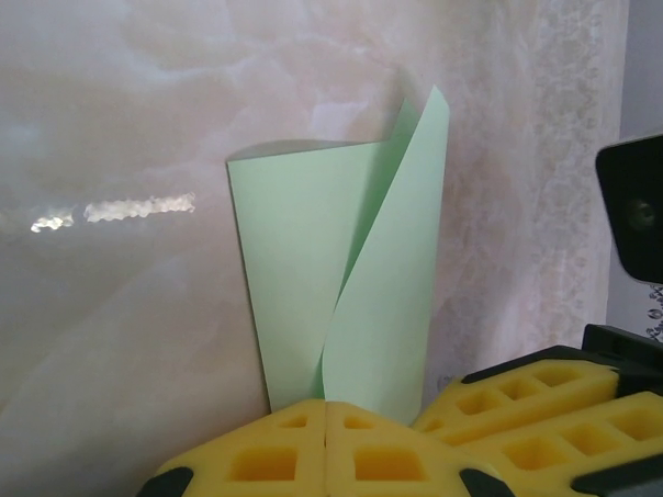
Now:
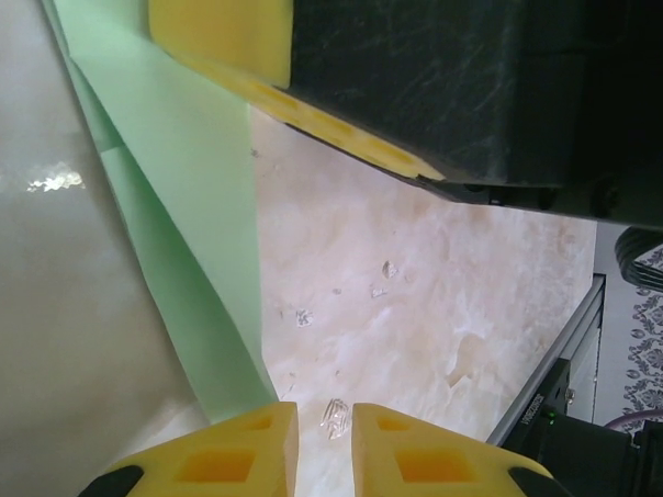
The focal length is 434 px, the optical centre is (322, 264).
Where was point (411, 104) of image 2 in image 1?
out of view
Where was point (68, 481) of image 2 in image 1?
out of view
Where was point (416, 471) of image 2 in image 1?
on the gripper
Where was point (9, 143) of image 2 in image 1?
out of view
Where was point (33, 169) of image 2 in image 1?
out of view
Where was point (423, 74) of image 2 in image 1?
out of view
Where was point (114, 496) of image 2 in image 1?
on the gripper
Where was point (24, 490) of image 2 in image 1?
out of view
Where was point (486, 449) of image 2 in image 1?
on the gripper
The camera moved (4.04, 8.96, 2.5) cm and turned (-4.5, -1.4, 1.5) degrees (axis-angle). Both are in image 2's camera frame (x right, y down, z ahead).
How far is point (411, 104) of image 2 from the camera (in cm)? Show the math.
In image 1: out of view, so can't triangulate
Depth ≈ 5.6 cm
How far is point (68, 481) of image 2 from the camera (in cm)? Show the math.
In image 1: out of view, so can't triangulate
Depth ≈ 8.4 cm
